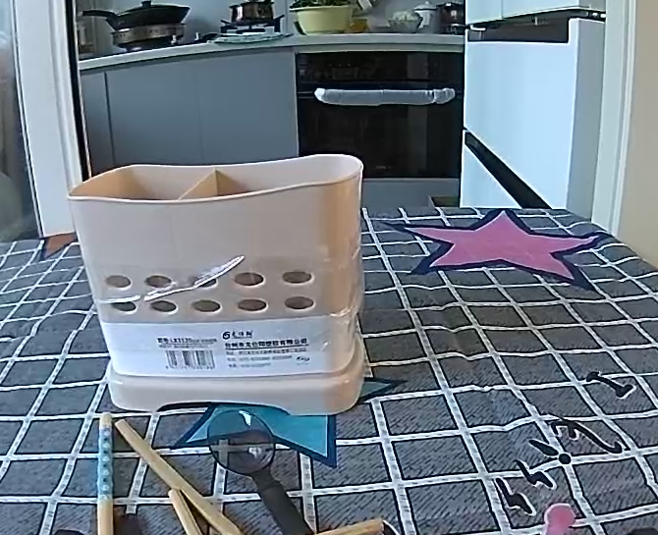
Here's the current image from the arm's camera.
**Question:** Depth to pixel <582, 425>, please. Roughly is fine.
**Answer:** approx. 1 ft

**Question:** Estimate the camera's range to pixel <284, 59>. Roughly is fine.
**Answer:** approx. 7 ft

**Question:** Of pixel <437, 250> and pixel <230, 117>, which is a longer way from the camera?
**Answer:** pixel <230, 117>

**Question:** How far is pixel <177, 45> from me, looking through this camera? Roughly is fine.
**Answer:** approx. 7 ft

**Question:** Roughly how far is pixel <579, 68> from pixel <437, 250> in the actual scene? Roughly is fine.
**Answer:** approx. 1 ft

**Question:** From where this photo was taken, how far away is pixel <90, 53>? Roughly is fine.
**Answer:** approx. 7 ft

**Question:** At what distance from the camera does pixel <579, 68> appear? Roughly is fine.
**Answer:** approx. 2 ft

